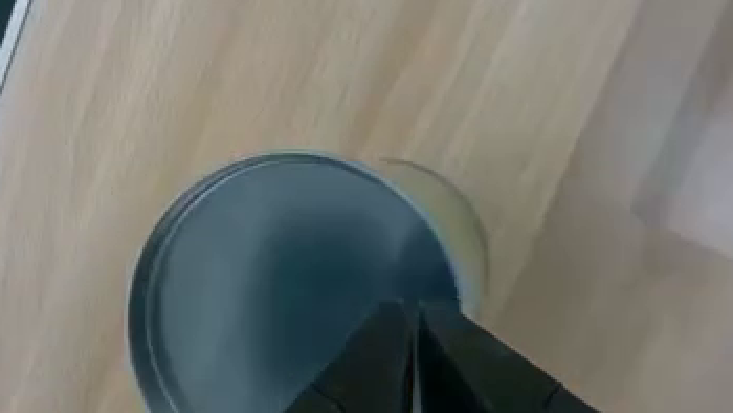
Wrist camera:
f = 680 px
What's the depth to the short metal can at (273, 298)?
About 134 mm.

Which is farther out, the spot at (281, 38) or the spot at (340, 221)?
Looks like the spot at (281, 38).

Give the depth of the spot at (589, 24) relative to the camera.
Estimated at 206 mm.

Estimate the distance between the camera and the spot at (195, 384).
The spot at (195, 384) sits about 137 mm away.

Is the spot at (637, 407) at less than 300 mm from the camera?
Yes

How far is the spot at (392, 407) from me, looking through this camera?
Depth: 69 mm.

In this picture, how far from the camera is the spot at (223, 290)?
That's 135 mm.

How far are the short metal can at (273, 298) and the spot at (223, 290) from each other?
Looks like 11 mm.

